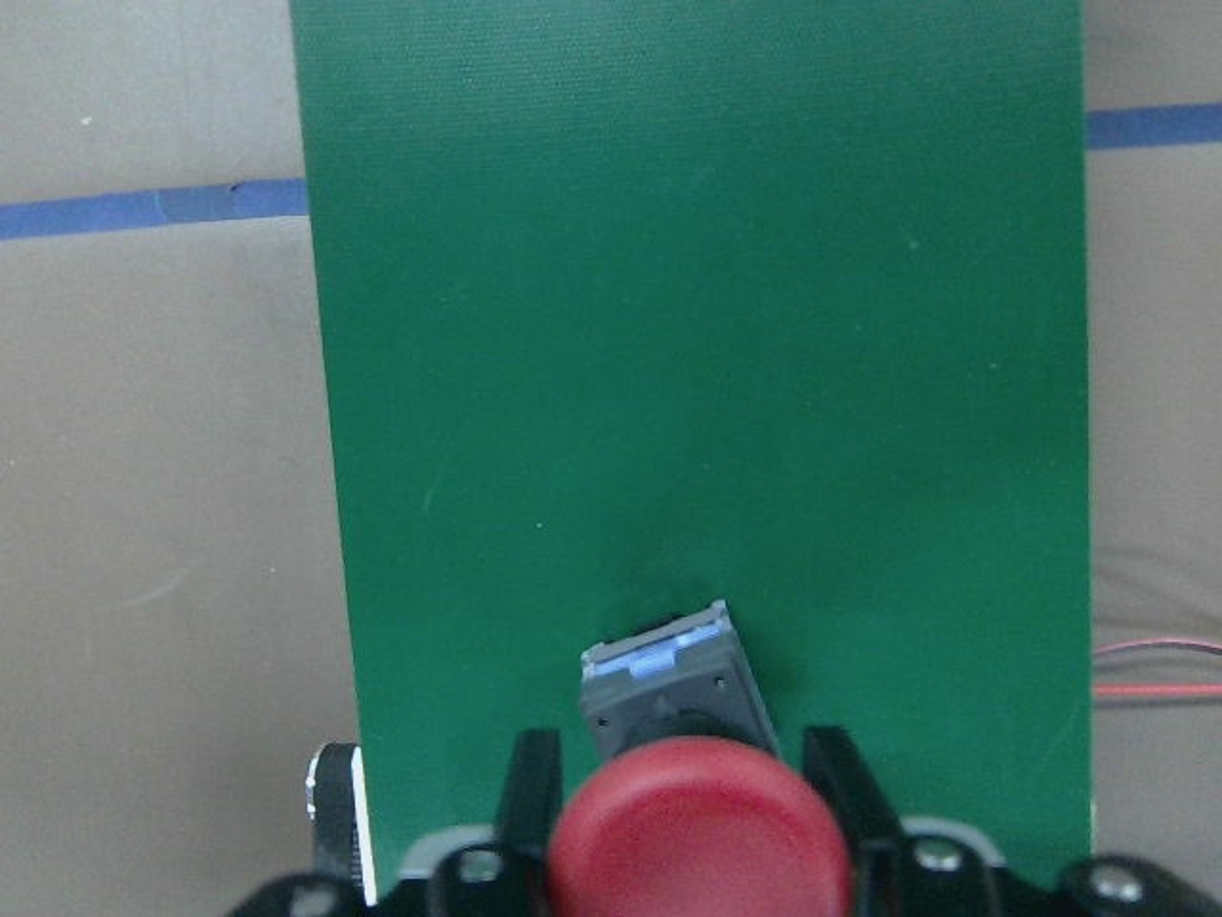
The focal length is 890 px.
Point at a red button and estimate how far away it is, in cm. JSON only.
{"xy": [701, 826], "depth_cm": 13.6}
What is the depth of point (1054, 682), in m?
0.17
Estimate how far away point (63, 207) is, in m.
0.26
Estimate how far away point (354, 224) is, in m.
0.17
